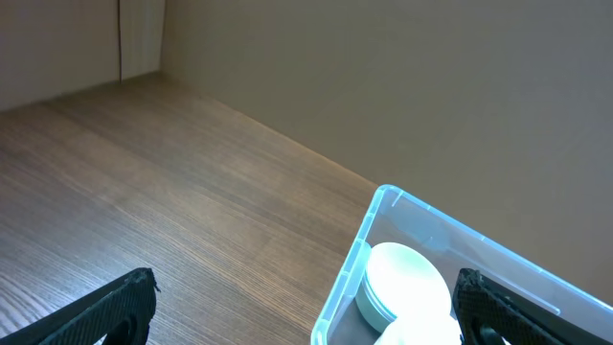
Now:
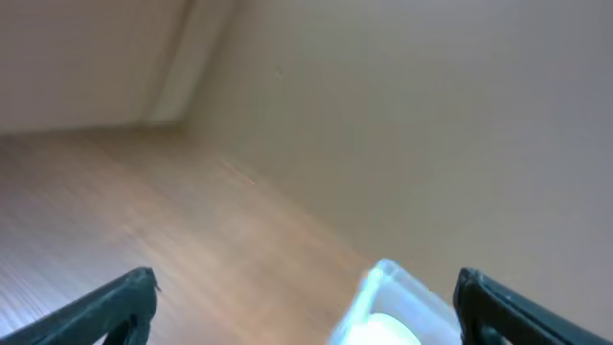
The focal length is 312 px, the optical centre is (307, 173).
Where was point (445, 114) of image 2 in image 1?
out of view
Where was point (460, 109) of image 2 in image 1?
out of view
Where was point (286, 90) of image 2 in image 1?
[258, 4]
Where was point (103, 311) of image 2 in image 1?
on the gripper
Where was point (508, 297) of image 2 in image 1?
on the gripper
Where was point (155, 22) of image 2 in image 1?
out of view
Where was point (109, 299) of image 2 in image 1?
on the gripper
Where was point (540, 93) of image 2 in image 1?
out of view
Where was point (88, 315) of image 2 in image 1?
on the gripper
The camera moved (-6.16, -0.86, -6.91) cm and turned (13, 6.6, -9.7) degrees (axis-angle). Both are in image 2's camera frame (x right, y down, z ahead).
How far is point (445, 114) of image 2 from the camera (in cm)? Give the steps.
Match in image 1: out of view, so can't triangulate
Depth by eye ≈ 52.9 cm
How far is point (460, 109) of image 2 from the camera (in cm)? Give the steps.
Match in image 1: out of view, so can't triangulate
Depth by eye ≈ 52.1 cm
